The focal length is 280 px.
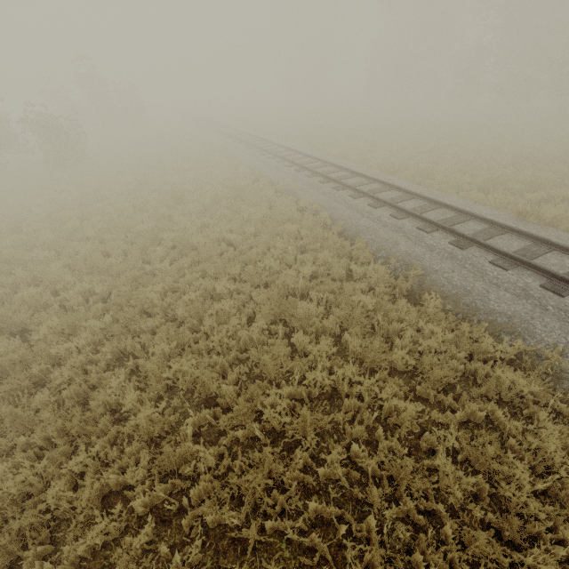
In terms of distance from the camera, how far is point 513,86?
30.2 metres

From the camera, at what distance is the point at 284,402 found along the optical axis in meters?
4.87

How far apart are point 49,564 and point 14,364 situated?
14.4 feet

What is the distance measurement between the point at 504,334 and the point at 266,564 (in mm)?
5889

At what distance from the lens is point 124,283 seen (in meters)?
7.96

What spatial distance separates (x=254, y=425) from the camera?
440 cm

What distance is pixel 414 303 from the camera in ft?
24.1

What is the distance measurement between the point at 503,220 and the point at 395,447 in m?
9.02

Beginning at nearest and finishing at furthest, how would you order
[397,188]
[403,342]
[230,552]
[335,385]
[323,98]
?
[230,552], [335,385], [403,342], [397,188], [323,98]

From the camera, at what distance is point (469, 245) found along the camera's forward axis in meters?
8.12

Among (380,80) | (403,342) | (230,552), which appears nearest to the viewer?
(230,552)

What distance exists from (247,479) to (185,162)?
20.0 metres

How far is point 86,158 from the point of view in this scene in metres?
20.9

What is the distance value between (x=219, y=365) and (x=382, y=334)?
3.71 metres

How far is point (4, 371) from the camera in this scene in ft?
20.0

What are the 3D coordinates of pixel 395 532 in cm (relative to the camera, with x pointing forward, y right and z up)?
(365, 142, -319)

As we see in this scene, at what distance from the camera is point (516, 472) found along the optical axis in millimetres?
3834

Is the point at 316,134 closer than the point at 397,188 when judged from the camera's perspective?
No

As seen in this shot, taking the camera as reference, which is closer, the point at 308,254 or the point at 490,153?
the point at 308,254

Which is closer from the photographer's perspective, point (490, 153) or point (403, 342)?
point (403, 342)

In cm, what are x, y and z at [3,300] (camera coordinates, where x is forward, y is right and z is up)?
(811, -802, -44)
